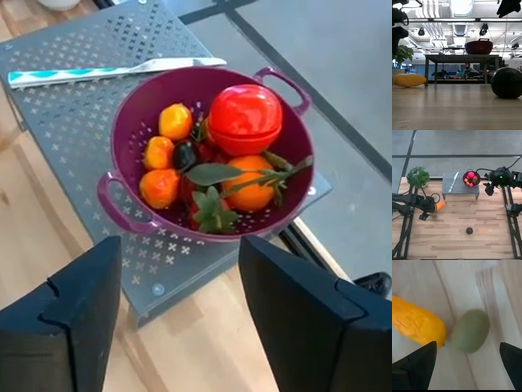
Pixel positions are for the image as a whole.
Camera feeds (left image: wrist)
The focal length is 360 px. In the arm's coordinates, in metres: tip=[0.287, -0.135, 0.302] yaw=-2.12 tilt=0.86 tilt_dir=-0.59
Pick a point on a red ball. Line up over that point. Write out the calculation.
Red ball: at (247, 115)
Going straight down, the gripper lands at: (152, 350)
Offset right in the image ≈ 0.059 m
Offset up in the image ≈ 0.133 m
Image right, in the arm's axes = (cos(yaw), sin(yaw)) = (cos(-2.12), sin(-2.12)) = (-0.522, -0.853)
Image up, in the arm's axes = (-sin(yaw), cos(yaw)) = (0.853, -0.522)
Move = offset right * image right + offset up * image up = 0.059 * (-0.522, -0.853) + 0.133 * (0.853, -0.522) = (0.083, -0.120) m
Target = tip + move = (0.287, -0.135) + (0.083, -0.120) = (0.370, -0.255) m
Length of the move = sqrt(0.083^2 + (-0.120)^2) = 0.146 m
Lined up before moving (within 0.02 m)? 0.146 >= 0.02, so no
